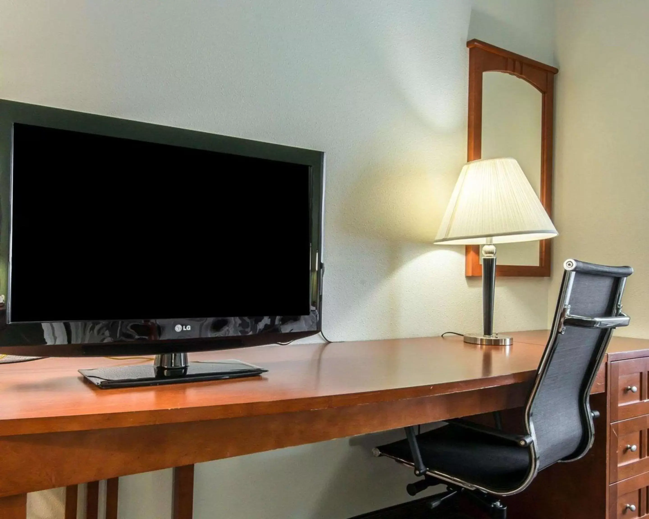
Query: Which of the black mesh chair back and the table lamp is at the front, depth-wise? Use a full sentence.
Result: When the black mesh chair back and the table lamp are compared by distance to the camera, the closer is the black mesh chair back.
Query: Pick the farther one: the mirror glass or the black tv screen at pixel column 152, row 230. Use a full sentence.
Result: Out of the mirror glass and the black tv screen at pixel column 152, row 230, the one further from the camera is the mirror glass.
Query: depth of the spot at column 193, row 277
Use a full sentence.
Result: From where the picture was taken, the spot at column 193, row 277 is about 6.2 feet away.
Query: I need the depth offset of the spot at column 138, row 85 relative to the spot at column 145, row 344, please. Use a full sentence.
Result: The front-to-back separation from the spot at column 145, row 344 back to the spot at column 138, row 85 is 1.2 feet.
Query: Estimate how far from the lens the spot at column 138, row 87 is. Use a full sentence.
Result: The spot at column 138, row 87 is at a depth of 7.2 feet.
